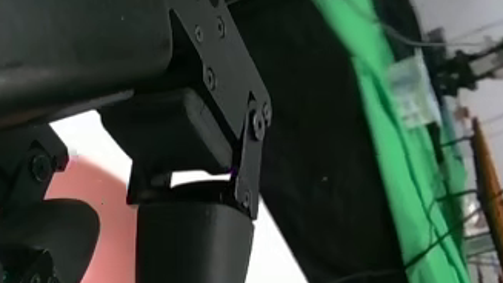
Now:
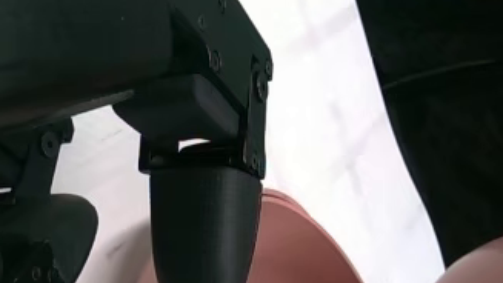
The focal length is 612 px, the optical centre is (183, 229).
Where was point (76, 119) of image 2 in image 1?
out of view
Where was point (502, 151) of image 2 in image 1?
[282, 73]
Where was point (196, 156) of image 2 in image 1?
moved
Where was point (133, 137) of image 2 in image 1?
out of view
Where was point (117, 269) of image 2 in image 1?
out of view
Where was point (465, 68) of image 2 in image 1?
[231, 6]
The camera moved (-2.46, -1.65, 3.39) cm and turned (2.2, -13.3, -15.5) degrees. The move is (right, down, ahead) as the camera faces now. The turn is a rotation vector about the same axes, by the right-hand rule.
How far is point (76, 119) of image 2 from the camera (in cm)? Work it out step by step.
Same point in image 1: out of view, so can't triangulate
Depth by eye: about 26.8 cm
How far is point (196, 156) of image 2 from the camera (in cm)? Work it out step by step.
Same point in image 1: it moved, so can't triangulate
Depth by eye: about 13.6 cm
